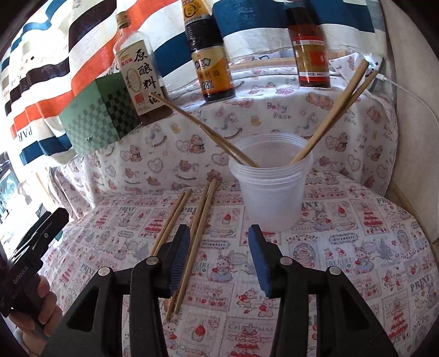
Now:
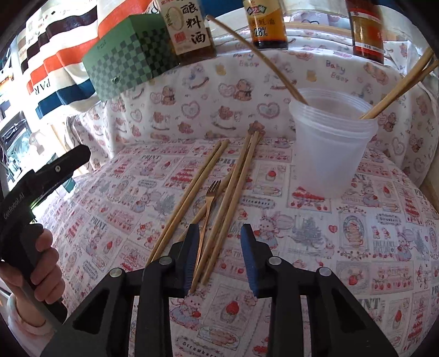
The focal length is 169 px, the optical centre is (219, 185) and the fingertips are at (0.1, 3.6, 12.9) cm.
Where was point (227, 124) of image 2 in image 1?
[188, 175]
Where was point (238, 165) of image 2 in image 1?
[198, 213]
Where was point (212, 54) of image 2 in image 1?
[168, 112]
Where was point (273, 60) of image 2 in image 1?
[219, 113]
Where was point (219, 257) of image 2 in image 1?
[186, 292]
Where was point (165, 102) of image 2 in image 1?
[133, 159]
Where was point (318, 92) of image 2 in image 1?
[260, 138]
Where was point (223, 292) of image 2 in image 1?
[191, 318]
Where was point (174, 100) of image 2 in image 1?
[140, 158]
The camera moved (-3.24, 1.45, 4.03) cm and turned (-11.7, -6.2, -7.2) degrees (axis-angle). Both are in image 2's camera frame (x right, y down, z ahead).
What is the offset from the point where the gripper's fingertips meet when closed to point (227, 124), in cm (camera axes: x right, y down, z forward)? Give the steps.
Match in image 1: (188, 175)
Lens distortion: too large to triangulate
Estimated depth ≈ 27.6 cm
Right of the camera ≈ 1.4 cm
Down from the camera ≈ -10.4 cm
From the fingertips = (right, down, depth) - fingertips = (1.4, -10.4, 27.6) - (0.1, 3.6, 12.9) = (1.3, -14.0, 14.7) cm
Would closing now pinch that exact spot? no
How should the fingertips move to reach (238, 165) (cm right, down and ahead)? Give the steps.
Match in image 1: (198, 213)
Lens distortion: small
With the camera's turn undone = (198, 213) rotated by (11.7, 6.2, 7.2) degrees = (215, 177)
Parallax in x = 215 - 238 = -23 px
Pixels from centre = 215 - 219 = -4 px
Depth = (focal length × move right - pixels from centre × move ahead) / parallax = (169 × (-3.24) - (-4) × 4.03) / (-23) = (-547.56 - (-16.12)) / (-23) = -531.44 / (-23) = 23.1 cm
Right of the camera = (x - centre x) × depth / focal length = (238 - 219) × 23.1 / 169 = 2.6 cm
Down from the camera = (y - centre y) × depth / focal length = (165 - 185) × 23.1 / 169 = -2.7 cm
From the fingertips = (right, down, depth) - fingertips = (2.6, -2.7, 23.1) - (0.1, 3.6, 12.9) = (2.5, -6.3, 10.2) cm
Would closing now pinch that exact spot? no
